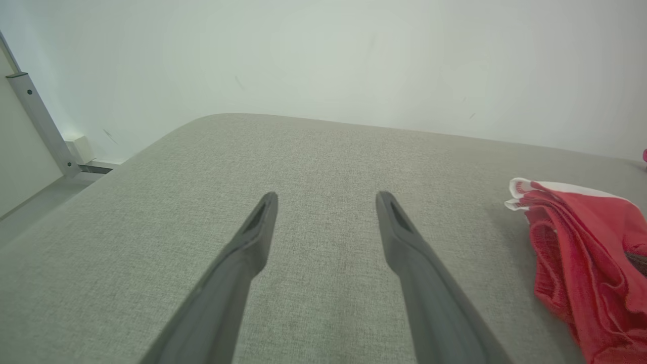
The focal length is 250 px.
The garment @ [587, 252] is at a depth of 16 cm.
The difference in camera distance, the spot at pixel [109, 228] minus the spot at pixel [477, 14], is -26 cm.
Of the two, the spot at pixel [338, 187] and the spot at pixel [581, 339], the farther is the spot at pixel [338, 187].
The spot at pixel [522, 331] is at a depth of 17 cm.
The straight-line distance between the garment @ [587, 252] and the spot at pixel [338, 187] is 21 cm.
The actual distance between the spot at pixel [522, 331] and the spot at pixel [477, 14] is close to 60 cm.
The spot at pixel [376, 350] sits 16 cm from the camera.
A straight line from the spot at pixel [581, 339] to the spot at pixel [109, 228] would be 39 cm long.
